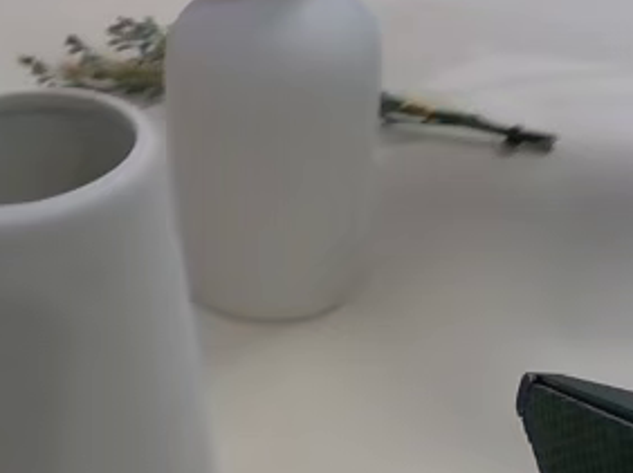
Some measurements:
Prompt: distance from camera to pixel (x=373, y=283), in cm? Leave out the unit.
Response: 35.6

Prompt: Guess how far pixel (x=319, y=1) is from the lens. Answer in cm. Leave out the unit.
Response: 29.1

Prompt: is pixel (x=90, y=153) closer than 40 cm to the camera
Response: Yes.

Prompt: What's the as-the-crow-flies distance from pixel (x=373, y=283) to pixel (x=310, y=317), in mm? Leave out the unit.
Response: 34

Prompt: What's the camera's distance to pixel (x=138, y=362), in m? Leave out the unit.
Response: 0.168

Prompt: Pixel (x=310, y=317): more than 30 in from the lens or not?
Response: No.

